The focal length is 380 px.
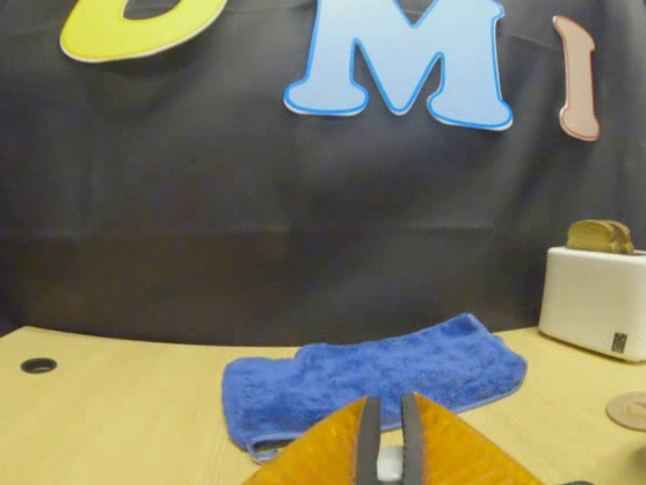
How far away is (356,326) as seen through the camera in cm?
55.3

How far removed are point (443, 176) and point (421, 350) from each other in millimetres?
289

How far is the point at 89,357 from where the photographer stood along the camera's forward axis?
0.458 m

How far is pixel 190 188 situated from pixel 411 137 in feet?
1.068

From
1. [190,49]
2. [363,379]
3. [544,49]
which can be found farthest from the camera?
[544,49]

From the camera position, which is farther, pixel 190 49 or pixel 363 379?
pixel 190 49

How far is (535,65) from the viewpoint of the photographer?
53.7 centimetres

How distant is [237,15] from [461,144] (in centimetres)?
42.4

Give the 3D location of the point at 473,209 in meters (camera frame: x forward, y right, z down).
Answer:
(0.545, 0.231, -0.059)

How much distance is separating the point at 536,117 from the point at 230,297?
60.5cm

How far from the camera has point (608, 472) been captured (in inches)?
7.02

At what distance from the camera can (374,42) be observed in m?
0.494

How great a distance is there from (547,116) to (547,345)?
0.459 meters

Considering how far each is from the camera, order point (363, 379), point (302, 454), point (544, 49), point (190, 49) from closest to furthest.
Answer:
point (302, 454)
point (363, 379)
point (190, 49)
point (544, 49)

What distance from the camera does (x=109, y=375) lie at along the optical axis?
415 mm

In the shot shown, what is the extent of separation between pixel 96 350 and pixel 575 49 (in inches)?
43.17

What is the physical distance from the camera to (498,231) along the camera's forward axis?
55.5 centimetres

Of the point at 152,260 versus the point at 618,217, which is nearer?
the point at 152,260

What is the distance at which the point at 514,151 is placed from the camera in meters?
0.542

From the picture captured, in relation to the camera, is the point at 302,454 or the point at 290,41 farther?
the point at 290,41

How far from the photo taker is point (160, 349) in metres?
0.524

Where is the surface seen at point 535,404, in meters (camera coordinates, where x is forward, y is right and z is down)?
(0.330, 0.226, 0.209)

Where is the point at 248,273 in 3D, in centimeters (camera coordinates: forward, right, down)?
(52.5, -10.7, 4.9)
